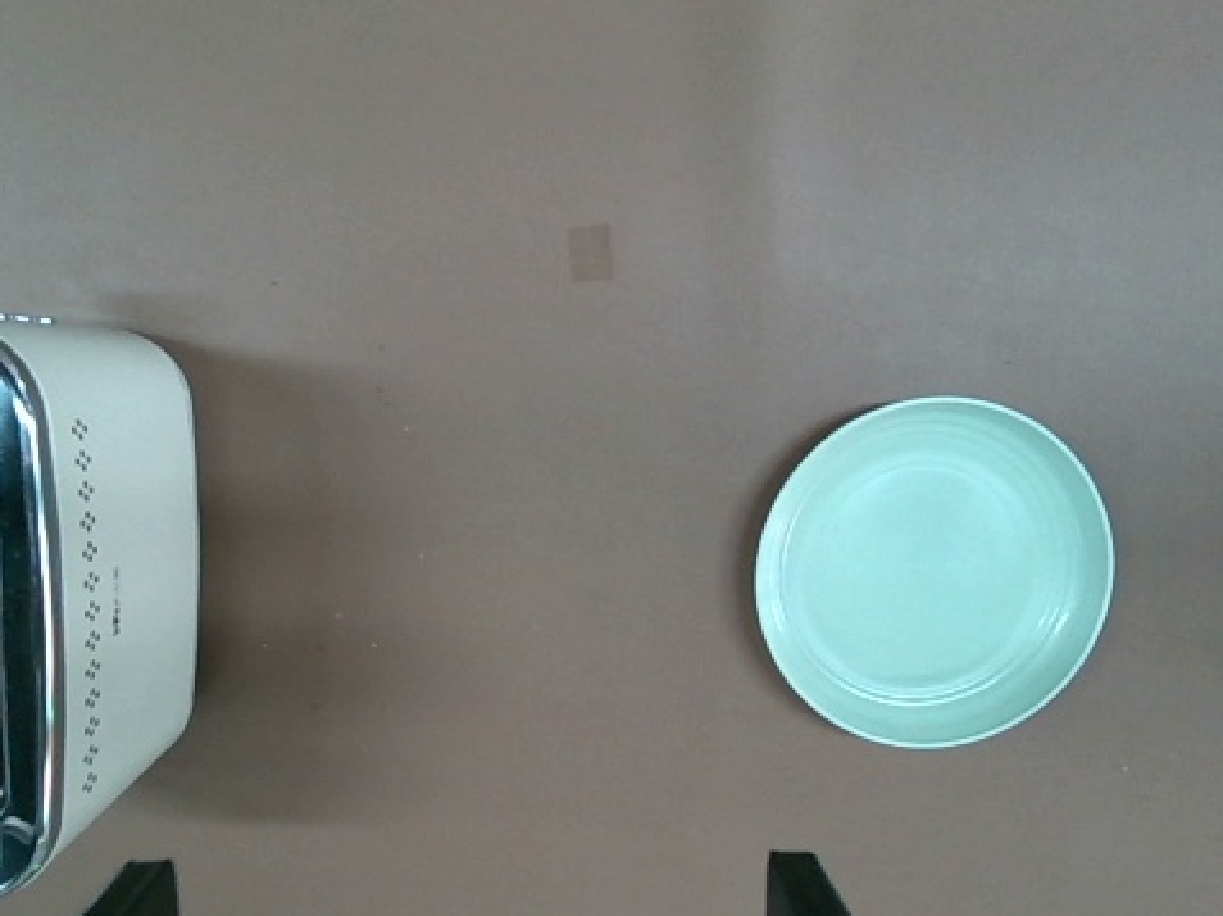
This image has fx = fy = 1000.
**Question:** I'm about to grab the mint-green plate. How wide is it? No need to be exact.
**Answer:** I'd put it at 20 centimetres.

